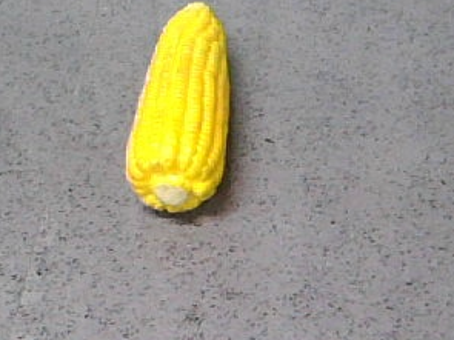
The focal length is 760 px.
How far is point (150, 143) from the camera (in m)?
0.380
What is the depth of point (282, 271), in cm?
37.1
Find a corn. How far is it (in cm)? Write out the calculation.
Position in the image: (176, 148)
Opposite edges: (138, 103), (229, 111)
Span in pixels = √((229 - 138)² + (111 - 103)²) = 91 px
True span ≈ 4.9 cm
Depth = focal length × true span / span in pixels = 760 × 4.9 / 91 = 40.9 cm
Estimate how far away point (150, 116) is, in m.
0.397
